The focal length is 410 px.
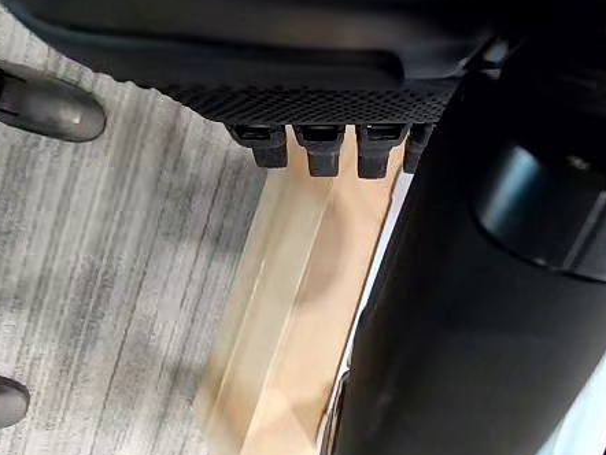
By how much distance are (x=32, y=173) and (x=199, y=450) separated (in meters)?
0.478

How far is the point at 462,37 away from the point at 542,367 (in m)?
0.055

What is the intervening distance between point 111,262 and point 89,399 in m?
0.192

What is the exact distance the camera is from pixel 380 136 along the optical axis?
16.2cm

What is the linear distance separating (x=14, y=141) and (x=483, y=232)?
575 millimetres

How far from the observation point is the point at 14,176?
51.6 centimetres

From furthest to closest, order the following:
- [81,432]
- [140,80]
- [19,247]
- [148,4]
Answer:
[81,432] > [19,247] > [140,80] > [148,4]

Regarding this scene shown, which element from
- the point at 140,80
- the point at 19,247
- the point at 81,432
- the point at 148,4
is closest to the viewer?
the point at 148,4

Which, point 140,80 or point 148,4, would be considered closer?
point 148,4

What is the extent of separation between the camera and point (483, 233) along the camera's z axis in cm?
5.9

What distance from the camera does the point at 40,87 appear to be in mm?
483

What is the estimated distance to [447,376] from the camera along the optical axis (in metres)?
0.073

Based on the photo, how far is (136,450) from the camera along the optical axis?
2.162 feet

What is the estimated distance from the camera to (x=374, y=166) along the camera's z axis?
0.195 meters

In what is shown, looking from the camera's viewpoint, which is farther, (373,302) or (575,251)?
(373,302)

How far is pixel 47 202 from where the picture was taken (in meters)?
0.535

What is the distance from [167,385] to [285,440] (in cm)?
21.0

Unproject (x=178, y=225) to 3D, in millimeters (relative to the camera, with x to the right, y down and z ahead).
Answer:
(-168, -3, 601)

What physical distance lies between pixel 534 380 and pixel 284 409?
50.8 cm

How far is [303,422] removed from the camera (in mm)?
549

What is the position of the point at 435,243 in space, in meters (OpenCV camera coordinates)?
(0.021, 0.003, 0.065)

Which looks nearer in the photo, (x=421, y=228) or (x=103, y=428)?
(x=421, y=228)

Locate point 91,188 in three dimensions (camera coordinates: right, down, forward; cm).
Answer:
(-25.7, -4.8, 54.9)
